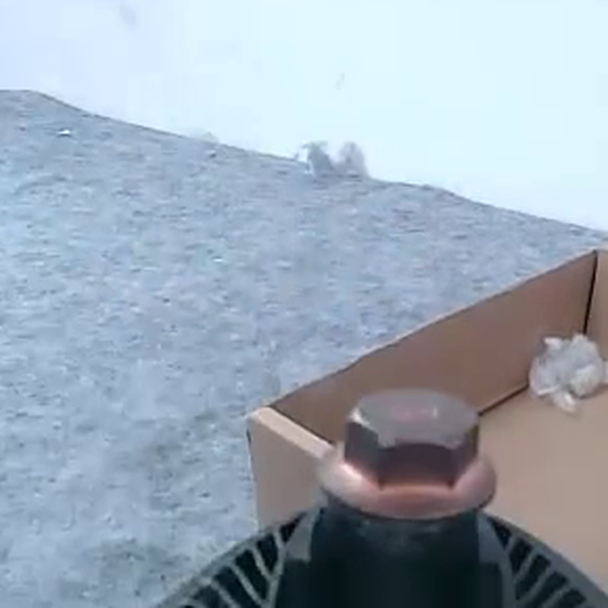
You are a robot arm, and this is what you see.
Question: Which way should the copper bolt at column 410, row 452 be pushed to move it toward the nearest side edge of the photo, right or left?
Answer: Right

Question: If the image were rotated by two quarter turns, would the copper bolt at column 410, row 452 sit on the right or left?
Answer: Left

